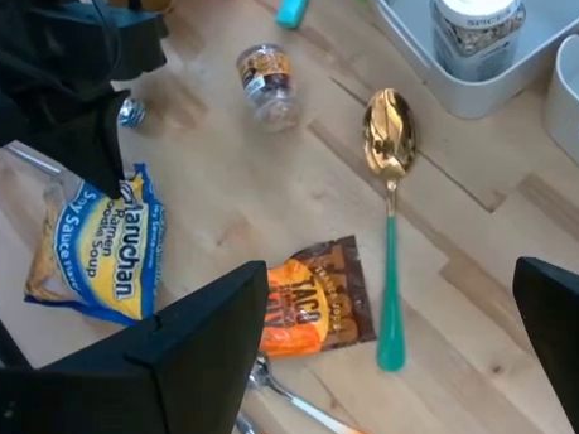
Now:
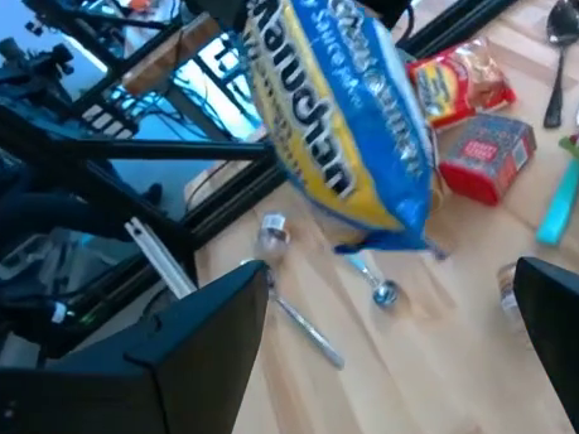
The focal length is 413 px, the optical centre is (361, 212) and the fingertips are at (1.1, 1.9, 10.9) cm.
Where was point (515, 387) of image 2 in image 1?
[268, 174]
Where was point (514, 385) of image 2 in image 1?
[267, 172]
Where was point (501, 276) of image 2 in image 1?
[242, 63]
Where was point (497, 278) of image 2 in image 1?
[238, 66]
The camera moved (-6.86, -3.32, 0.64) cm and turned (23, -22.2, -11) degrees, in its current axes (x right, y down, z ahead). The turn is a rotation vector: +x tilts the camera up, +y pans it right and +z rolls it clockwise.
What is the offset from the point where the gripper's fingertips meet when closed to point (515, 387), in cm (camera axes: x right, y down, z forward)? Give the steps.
Match in image 1: (268, 174)
Lens distortion: small
Corrected for the turn = (268, 174) rotated by (-23, 22.2, 11) degrees = (423, 343)
Disparity in x = 423 - 515 = -92 px
Pixels from centre = 423 - 361 = 62 px
Depth = (focal length * move right - pixels from centre * move ahead) / disparity = (413 * (-6.86) - 62 * 0.64) / (-92) = (-2833.18 - 39.68) / (-92) = -2872.86 / (-92) = 31.2 cm
Right of the camera ≈ 11.7 cm
Down from the camera ≈ 13.4 cm
Offset = (right, down, depth) - fingertips = (11.7, 13.4, 31.2) - (1.1, 1.9, 10.9) = (10.6, 11.5, 20.3) cm
Between the fingers? no
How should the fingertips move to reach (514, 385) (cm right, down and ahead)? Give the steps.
Match in image 1: (267, 172)
Lens distortion: small
Corrected for the turn = (267, 172) rotated by (-23, 22.2, 11) degrees = (423, 341)
Disparity in x = 423 - 514 = -91 px
Pixels from centre = 423 - 361 = 62 px
Depth = (focal length * move right - pixels from centre * move ahead) / disparity = (413 * (-6.86) - 62 * 0.64) / (-91) = (-2833.18 - 39.68) / (-91) = -2872.86 / (-91) = 31.6 cm
Right of the camera ≈ 11.8 cm
Down from the camera ≈ 13.3 cm
Offset = (right, down, depth) - fingertips = (11.8, 13.3, 31.6) - (1.1, 1.9, 10.9) = (10.7, 11.4, 20.7) cm
Between the fingers? no
